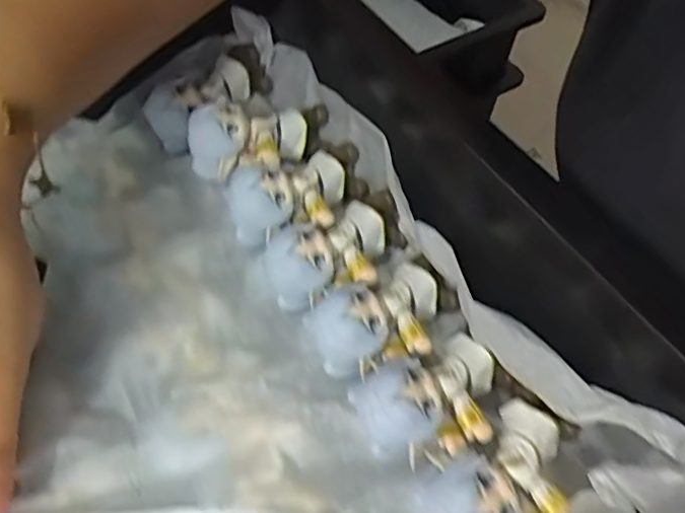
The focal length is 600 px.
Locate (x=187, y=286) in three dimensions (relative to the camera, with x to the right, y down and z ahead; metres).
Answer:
(-0.063, 0.012, 0.242)

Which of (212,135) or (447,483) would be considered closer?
(447,483)

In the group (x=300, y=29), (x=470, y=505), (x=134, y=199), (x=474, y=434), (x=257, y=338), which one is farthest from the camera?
(x=300, y=29)

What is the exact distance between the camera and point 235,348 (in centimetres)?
22.9

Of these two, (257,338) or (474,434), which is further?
(257,338)

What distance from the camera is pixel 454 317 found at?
0.781 feet

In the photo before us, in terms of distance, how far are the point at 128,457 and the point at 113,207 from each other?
115 millimetres

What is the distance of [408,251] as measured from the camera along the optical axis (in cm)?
25.2

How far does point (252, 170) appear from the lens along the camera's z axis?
0.24 meters

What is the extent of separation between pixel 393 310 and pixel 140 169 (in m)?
0.14

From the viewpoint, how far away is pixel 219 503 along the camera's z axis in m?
0.19

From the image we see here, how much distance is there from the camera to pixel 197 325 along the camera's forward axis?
231 millimetres

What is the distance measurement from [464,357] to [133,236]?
0.14 m

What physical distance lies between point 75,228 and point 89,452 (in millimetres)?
100

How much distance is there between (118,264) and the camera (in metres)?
0.24

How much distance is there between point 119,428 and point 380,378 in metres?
0.09

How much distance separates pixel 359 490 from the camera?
7.89 inches

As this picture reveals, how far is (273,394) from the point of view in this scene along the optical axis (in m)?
0.21

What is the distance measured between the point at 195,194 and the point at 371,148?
0.08 meters

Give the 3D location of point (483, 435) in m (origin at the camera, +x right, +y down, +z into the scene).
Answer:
(0.046, 0.058, 0.195)

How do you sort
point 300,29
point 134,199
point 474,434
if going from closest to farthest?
point 474,434, point 134,199, point 300,29

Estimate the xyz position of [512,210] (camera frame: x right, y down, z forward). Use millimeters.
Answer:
(70, -19, 245)

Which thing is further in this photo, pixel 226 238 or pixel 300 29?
pixel 300 29
